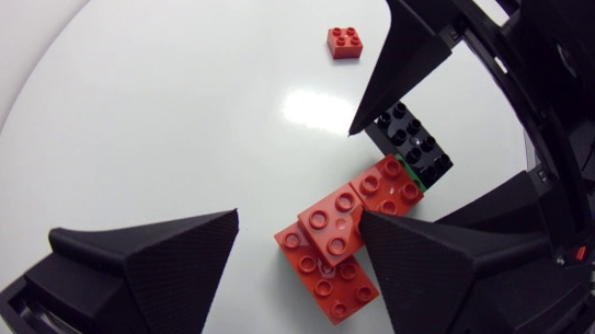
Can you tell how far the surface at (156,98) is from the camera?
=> About 22.8 cm.
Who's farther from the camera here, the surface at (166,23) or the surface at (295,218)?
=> The surface at (166,23).
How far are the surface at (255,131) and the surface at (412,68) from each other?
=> About 14.7 cm.
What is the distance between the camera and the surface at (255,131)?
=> About 21.8 cm.
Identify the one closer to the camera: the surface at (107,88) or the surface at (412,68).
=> The surface at (412,68).
